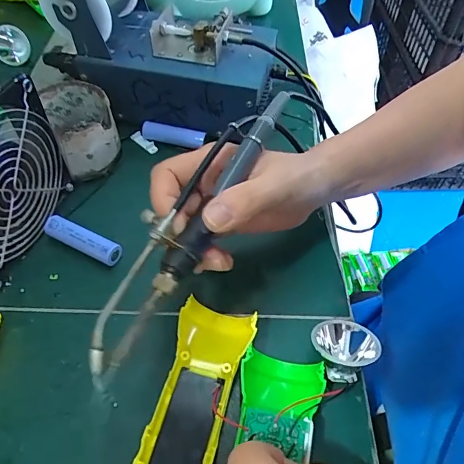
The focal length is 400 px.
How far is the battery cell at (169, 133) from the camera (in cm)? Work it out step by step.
Edge pixels: (141, 129), (204, 141)
Real span across the line of sight: about 6.4 cm
Span in pixels = sqrt((204 - 141)^2 + (141 - 129)^2) = 64 px
Distance = focal length * real span / span in pixels = 400 * 6.4 / 64 = 40.0 cm
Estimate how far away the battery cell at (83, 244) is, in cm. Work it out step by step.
Edge pixels: (46, 221), (120, 258)
Real span across the line of sight: about 6.7 cm
Span in pixels = sqrt((120 - 46)^2 + (258 - 221)^2) = 83 px
Distance = focal length * real span / span in pixels = 400 * 6.7 / 83 = 32.3 cm
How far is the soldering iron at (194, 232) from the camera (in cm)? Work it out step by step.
Edge pixels: (287, 90), (89, 367)
Real span across the line of sight: about 19.9 cm
Span in pixels = sqrt((287 - 89)^2 + (367 - 90)^2) = 340 px
Distance = focal length * real span / span in pixels = 400 * 19.9 / 340 = 23.4 cm
